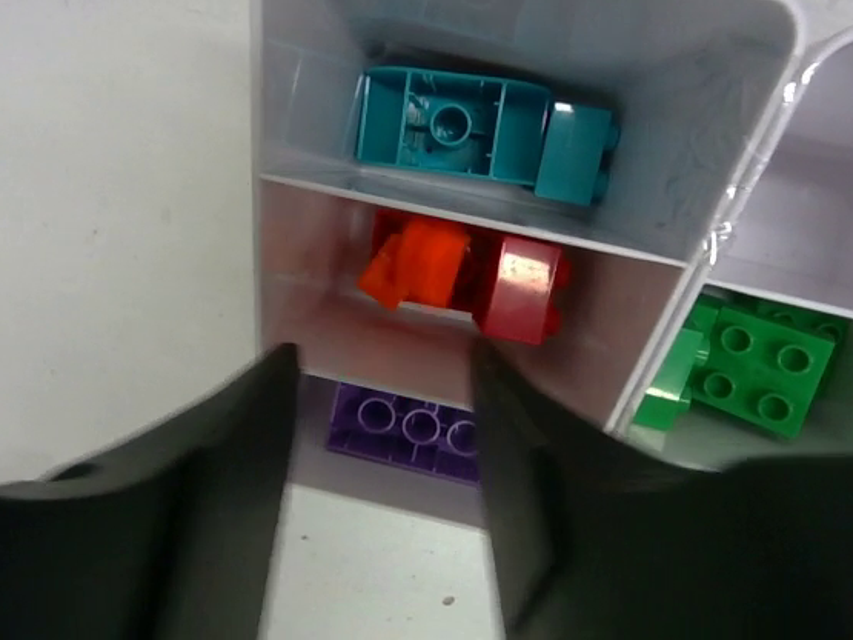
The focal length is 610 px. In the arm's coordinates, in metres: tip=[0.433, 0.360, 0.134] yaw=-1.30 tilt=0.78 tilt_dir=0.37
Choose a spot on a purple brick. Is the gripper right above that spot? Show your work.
Purple brick: pixel (377, 425)
Where the gripper would land: (408, 312)
Error right in the image ≈ -0.011 m
Error up in the image ≈ -0.040 m
Image right, in the arm's axes = (cos(yaw), sin(yaw)) = (cos(-1.30), sin(-1.30)) = (0.267, -0.964)
Image up, in the arm's axes = (-sin(yaw), cos(yaw)) = (0.964, 0.267)
Move = error right × image right + error up × image up = -0.011 × (0.267, -0.964) + (-0.040) × (0.964, 0.267) = (-0.041, 0.000) m
Target = tip + move = (0.433, 0.360) + (-0.041, 0.000) = (0.392, 0.360) m
Distance to move = √((-0.041)² + 0.000²) = 0.041 m
Lined up (within 0.02 m)? 0.041 ≥ 0.02, so no
